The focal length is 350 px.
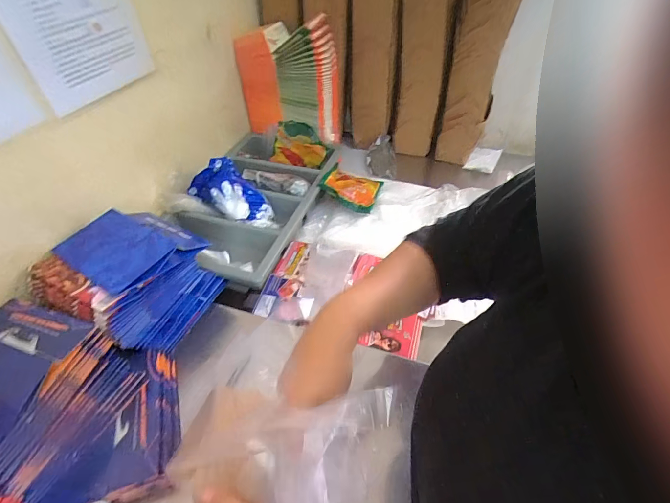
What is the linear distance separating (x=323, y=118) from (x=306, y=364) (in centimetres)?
70.5

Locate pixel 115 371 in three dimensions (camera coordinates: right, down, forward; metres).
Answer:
(-0.286, 0.157, 0.454)

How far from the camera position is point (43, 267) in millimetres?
499

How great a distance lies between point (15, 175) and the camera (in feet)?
1.634

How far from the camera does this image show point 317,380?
317 mm

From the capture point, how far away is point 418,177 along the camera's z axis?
3.304 ft

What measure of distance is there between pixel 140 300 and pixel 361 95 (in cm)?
81.7

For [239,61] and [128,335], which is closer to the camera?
[128,335]

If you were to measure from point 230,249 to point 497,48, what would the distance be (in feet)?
2.359

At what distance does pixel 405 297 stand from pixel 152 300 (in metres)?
0.366

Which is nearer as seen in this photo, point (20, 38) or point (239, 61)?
point (20, 38)

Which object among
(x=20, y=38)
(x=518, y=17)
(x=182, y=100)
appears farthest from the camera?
(x=182, y=100)

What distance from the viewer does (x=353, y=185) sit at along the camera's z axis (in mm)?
827

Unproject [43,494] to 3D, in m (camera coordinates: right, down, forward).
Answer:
(-0.328, 0.274, 0.392)

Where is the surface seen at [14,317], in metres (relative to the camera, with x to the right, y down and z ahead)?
(-0.422, 0.087, 0.459)

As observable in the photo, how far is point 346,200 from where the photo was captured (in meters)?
0.794

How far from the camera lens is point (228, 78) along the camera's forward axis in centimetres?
78.4

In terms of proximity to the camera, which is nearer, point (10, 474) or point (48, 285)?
point (10, 474)

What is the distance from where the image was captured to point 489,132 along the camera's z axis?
0.948 m

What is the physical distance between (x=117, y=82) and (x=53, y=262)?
0.320m

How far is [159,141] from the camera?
0.887 m

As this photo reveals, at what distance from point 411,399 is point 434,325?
0.548ft

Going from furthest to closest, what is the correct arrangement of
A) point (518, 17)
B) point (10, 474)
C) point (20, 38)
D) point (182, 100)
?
point (182, 100)
point (518, 17)
point (20, 38)
point (10, 474)
